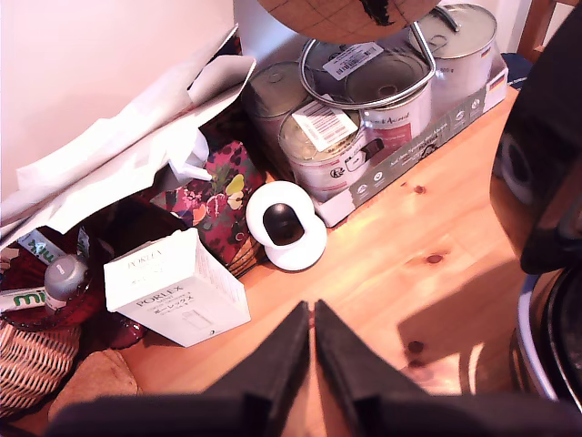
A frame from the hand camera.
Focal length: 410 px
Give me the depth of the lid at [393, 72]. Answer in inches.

about 19.0 in

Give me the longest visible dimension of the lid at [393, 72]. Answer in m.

about 0.091 m

